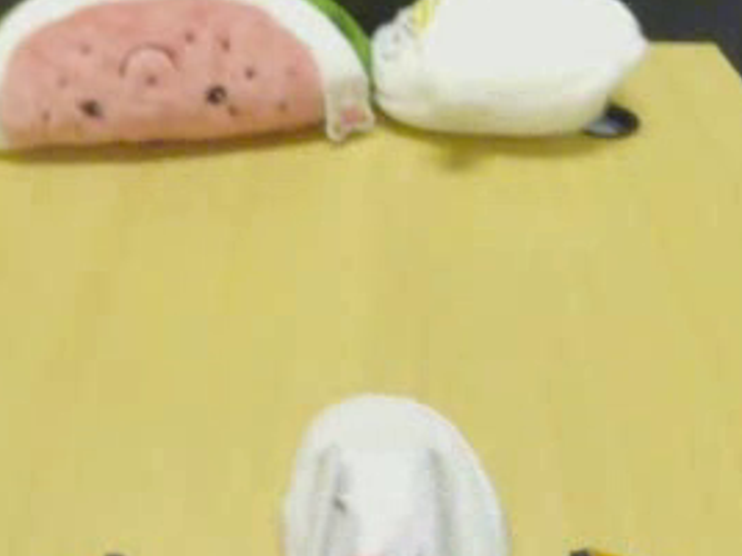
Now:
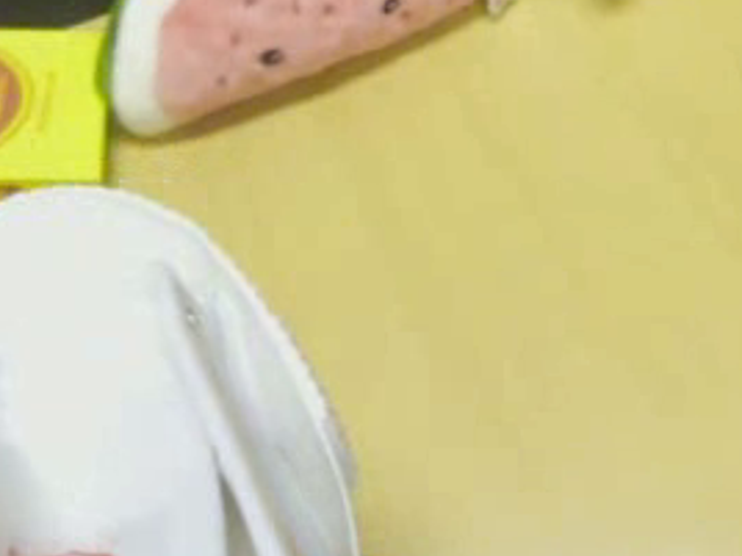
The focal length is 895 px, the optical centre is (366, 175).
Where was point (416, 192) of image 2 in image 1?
[125, 258]
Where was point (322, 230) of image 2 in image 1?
[29, 262]
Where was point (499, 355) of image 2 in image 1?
[55, 408]
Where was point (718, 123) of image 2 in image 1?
[452, 287]
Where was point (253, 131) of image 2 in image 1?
[68, 173]
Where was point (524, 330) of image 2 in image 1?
[94, 398]
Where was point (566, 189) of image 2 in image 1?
[246, 298]
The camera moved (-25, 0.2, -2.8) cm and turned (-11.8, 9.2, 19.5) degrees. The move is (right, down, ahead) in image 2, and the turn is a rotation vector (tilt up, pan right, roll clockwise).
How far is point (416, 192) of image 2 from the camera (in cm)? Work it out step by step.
Match in image 1: (125, 258)
Lens distortion: too large to triangulate
Depth by eye ~ 53.8 cm
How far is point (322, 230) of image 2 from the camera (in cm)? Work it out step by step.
Match in image 1: (29, 262)
Lens distortion: too large to triangulate
Depth by eye ~ 52.7 cm
